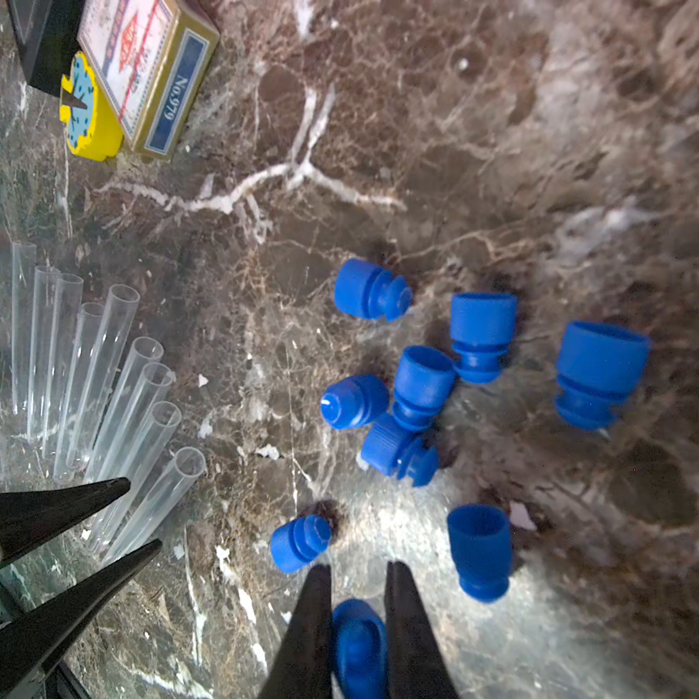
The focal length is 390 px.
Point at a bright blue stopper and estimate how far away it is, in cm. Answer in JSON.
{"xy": [371, 295], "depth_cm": 11.2}
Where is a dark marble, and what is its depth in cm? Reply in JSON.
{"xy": [650, 163], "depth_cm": 8.3}
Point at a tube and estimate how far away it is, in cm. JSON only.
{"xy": [184, 469], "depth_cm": 20.5}
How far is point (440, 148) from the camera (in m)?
0.111
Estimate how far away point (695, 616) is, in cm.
8.3
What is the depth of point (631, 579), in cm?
9.0
